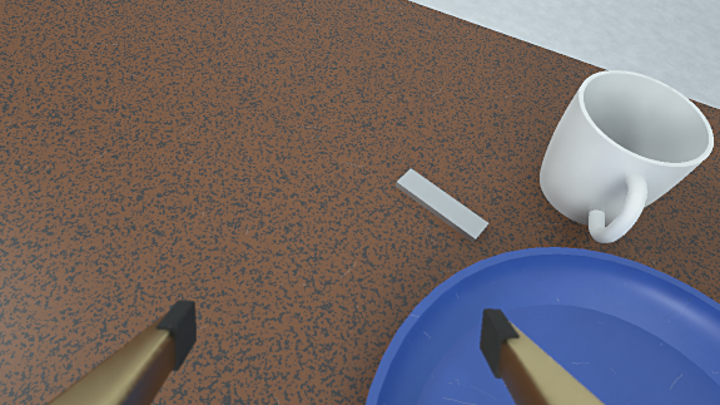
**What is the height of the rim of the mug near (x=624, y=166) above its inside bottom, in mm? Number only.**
75

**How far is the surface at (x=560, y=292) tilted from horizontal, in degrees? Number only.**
31

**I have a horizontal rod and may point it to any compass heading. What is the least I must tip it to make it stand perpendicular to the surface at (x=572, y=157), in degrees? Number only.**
3

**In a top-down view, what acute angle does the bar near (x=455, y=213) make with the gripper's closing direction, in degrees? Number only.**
40

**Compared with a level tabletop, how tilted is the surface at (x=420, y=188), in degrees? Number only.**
1

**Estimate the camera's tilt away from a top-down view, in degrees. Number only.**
36

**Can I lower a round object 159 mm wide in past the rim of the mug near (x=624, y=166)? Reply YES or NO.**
NO.

